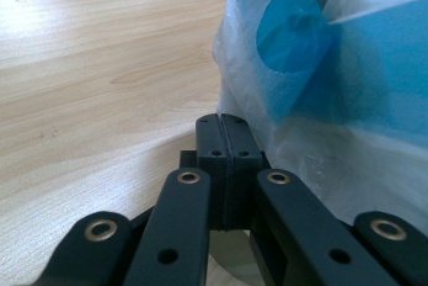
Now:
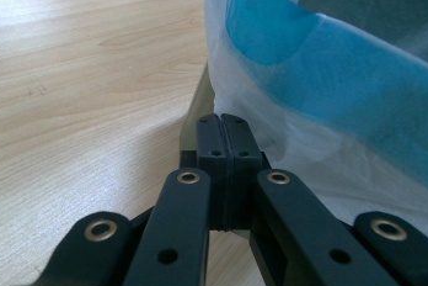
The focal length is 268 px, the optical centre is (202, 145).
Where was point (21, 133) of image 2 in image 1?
[32, 179]
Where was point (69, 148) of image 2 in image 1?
[79, 194]
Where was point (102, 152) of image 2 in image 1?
[112, 197]
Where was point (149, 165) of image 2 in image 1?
hidden
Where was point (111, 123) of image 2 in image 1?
[121, 166]
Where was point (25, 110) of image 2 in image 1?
[36, 154]
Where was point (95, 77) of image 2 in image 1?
[106, 117]
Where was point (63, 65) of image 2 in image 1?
[75, 105]
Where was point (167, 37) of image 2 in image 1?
[177, 73]
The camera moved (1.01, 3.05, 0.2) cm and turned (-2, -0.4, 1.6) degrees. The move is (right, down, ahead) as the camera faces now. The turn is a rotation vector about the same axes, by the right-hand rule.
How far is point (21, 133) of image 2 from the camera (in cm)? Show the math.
Same point in image 1: (32, 179)
Lens distortion: small
Without the rotation = (32, 179) rotated by (2, 0.4, -1.6) degrees = (36, 174)
Disparity in y = 174 − 133 = 41 px
Pixels from centre = 174 − 145 = 29 px
Depth = (focal length × move down − pixels from centre × move ahead) / disparity = (268 × 3.05 − 29 × 0.2) / 41 = (817.4 − 5.8) / 41 = 811.6 / 41 = 19.8 cm
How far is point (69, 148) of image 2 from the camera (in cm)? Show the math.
Same point in image 1: (79, 194)
Lens distortion: small
Without the rotation = (79, 194) rotated by (2, 0.4, -1.6) degrees = (83, 188)
Disparity in y = 188 − 148 = 40 px
Pixels from centre = 188 − 145 = 43 px
Depth = (focal length × move down − pixels from centre × move ahead) / disparity = (268 × 3.05 − 43 × 0.2) / 40 = (817.4 − 8.6) / 40 = 808.8 / 40 = 20.2 cm
